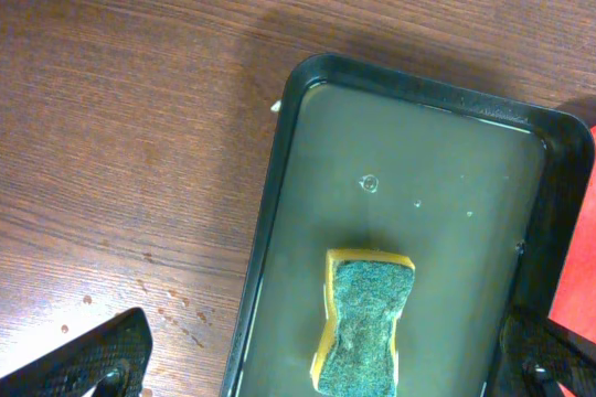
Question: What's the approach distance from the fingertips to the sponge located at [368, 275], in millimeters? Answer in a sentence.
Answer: The axial distance from the jaws to the sponge located at [368, 275] is 110 millimeters.

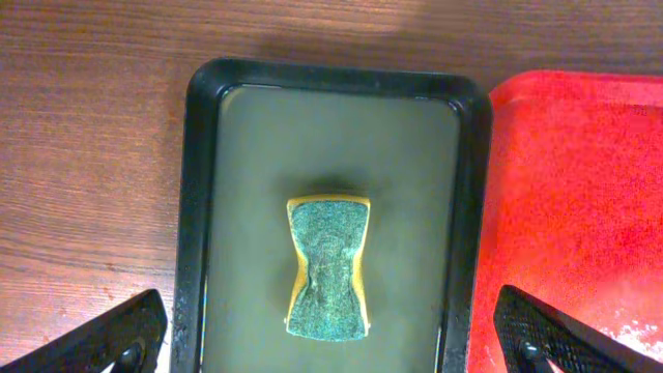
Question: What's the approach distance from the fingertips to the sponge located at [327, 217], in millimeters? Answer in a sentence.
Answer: The axial distance from the jaws to the sponge located at [327, 217] is 117 millimeters.

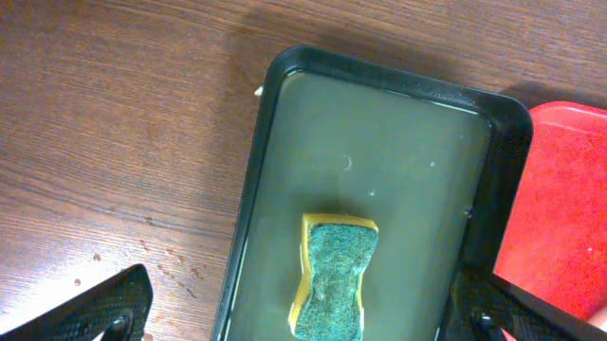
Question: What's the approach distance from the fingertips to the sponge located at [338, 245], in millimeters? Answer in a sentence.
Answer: The axial distance from the jaws to the sponge located at [338, 245] is 107 millimeters.

